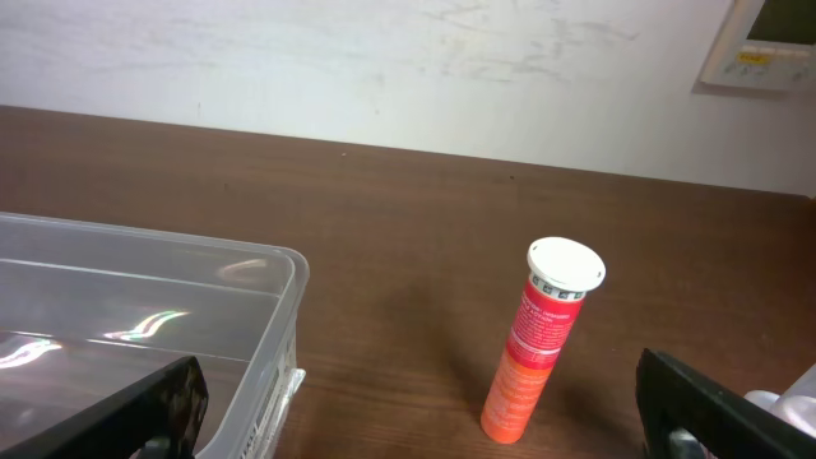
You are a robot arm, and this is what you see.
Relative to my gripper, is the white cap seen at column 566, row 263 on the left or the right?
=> For the white cap seen at column 566, row 263, it's right.
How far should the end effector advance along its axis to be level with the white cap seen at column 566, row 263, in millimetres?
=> 91 mm from the fingertips.
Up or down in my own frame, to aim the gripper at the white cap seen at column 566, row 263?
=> Shift down.
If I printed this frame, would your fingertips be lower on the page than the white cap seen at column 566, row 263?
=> Yes.
